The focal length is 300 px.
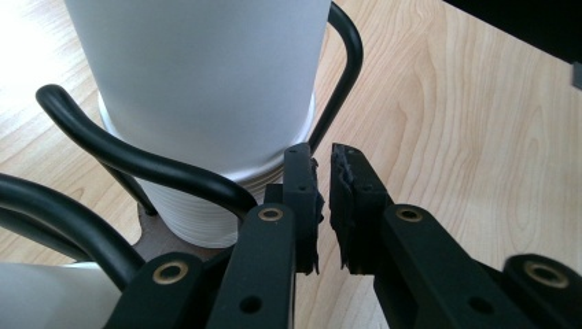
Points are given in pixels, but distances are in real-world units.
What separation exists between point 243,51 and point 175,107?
0.024 metres

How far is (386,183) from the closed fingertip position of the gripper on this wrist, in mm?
136

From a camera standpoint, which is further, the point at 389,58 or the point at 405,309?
the point at 389,58

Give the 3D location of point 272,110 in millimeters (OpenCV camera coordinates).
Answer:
(-5, -16, 87)

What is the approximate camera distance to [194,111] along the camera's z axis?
0.077 meters

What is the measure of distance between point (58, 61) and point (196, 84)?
23.0 cm

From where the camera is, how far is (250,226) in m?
0.066

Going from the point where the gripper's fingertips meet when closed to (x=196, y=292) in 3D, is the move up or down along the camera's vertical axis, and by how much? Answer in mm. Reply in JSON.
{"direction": "down", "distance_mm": 22}

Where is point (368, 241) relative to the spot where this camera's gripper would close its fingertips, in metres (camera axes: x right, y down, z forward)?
(0.011, 0.019, -0.033)

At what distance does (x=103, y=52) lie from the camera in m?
0.068

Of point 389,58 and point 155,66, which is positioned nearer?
point 155,66

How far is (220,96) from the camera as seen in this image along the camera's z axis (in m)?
0.075

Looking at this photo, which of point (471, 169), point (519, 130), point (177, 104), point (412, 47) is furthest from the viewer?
point (412, 47)

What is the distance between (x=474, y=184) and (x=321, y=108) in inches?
5.55

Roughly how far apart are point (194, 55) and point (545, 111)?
0.374 meters

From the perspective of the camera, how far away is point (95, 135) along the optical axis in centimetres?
6.9

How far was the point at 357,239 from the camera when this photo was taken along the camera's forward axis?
0.260 feet

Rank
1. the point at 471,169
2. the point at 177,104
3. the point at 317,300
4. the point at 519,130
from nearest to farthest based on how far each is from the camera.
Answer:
the point at 177,104
the point at 317,300
the point at 471,169
the point at 519,130

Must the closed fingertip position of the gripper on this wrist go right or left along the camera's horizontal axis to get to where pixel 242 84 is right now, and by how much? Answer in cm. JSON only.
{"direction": "left", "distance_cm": 2.2}

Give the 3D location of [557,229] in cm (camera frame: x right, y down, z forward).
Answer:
(21.7, 5.3, 24.0)

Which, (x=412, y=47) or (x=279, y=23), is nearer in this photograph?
(x=279, y=23)

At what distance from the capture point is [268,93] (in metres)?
0.081

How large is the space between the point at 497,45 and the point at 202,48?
1.308 ft

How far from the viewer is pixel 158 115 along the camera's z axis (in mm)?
79

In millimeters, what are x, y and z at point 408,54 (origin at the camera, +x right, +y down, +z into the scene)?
(122, -115, 308)

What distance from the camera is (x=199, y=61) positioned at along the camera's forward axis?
0.066 metres

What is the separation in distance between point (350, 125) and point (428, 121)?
7.7 cm
